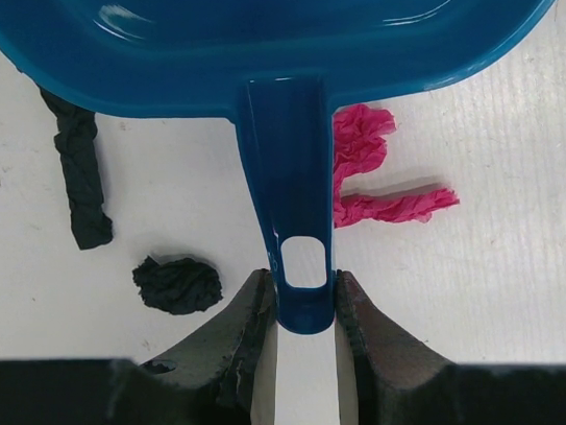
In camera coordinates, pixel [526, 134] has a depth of 8.9 inches.
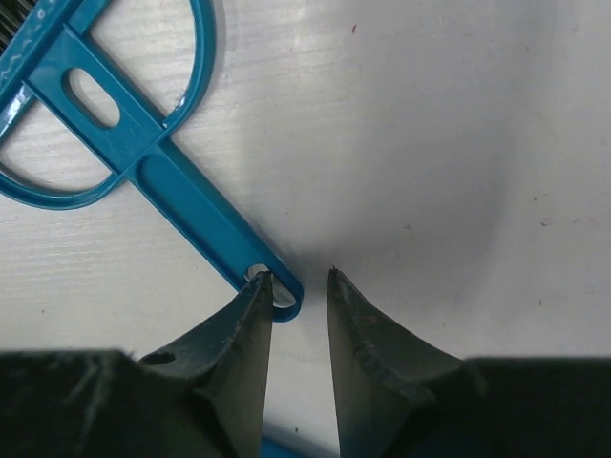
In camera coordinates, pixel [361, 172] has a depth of 5.1 inches.
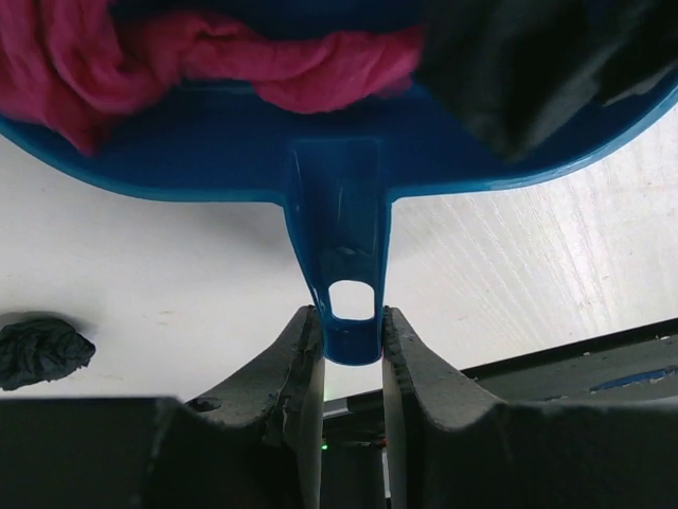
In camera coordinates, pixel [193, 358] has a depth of 9.2 inches.
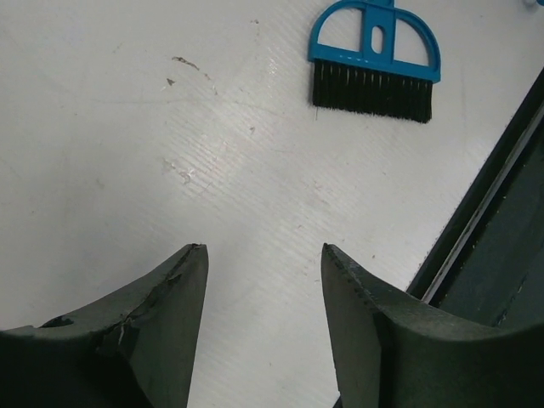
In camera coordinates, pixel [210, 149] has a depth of 9.5 inches.
